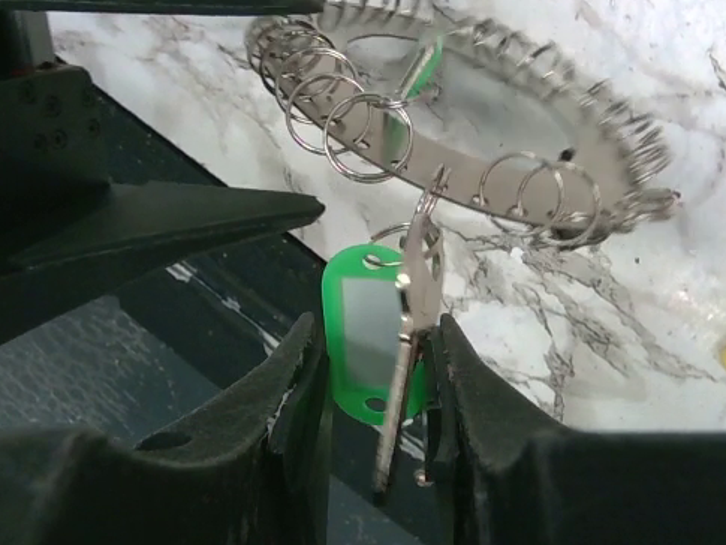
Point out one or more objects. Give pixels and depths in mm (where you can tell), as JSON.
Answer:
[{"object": "green-tagged key", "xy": [357, 312], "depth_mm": 124}, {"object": "keyring", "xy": [527, 80]}]

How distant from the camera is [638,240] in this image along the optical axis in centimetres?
27.0

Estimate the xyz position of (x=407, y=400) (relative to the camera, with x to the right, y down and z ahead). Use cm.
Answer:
(1.0, 2.7, 12.7)

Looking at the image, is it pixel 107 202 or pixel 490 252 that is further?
pixel 490 252

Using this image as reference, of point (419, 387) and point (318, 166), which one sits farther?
point (318, 166)

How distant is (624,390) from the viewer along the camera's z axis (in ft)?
0.984

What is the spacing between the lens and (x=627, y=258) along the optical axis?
27.5 cm

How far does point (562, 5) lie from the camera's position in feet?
0.807

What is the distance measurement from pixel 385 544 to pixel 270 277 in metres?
0.199

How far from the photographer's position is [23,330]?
0.154 meters

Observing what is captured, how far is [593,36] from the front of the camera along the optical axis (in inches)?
9.68

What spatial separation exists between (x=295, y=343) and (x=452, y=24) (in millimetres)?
202

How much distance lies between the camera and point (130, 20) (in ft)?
1.086

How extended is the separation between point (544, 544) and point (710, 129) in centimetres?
26.2

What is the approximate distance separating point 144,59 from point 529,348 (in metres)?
0.269

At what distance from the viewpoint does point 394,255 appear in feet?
0.390

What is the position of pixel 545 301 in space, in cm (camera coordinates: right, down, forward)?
(9.5, 1.5, 29.9)

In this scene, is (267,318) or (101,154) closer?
(101,154)
